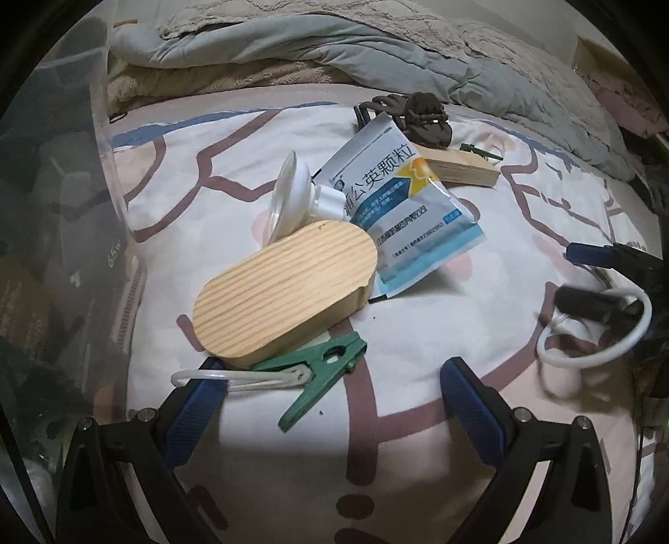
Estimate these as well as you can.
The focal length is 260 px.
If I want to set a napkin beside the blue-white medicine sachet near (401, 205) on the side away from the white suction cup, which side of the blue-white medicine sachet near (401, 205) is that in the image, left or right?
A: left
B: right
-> B
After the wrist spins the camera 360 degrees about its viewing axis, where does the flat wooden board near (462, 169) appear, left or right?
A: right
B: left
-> A
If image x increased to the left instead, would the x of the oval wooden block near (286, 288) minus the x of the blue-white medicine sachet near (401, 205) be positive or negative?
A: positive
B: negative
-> A
